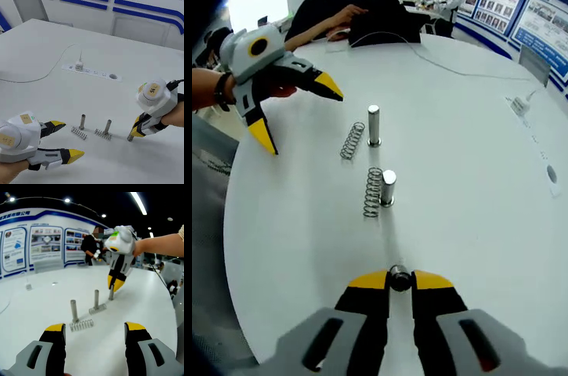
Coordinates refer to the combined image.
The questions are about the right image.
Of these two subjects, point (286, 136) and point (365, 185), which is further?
point (286, 136)

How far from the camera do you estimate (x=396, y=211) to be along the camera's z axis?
0.571 ft

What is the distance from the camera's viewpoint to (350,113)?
229 mm

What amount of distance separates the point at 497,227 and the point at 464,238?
2.01 inches

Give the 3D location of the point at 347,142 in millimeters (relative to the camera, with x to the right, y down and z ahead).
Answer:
(-43, -59, 206)

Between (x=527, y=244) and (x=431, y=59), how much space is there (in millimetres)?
459

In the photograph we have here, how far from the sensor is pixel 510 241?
0.156 meters

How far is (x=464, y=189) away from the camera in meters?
0.183

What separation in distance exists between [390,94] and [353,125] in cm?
9.8

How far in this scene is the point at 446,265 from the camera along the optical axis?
0.151 m

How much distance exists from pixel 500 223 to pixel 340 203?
19.8 cm

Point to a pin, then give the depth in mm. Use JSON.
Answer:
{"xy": [398, 275], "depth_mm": 110}

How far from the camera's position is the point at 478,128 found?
225 mm

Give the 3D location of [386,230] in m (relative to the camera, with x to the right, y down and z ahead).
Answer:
(0.006, 0.043, 0.166)

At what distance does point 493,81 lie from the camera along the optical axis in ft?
0.996

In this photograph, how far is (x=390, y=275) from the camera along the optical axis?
0.108 metres

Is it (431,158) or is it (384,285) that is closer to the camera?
(384,285)

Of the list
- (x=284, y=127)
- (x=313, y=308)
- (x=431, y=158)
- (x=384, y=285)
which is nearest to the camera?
(x=384, y=285)
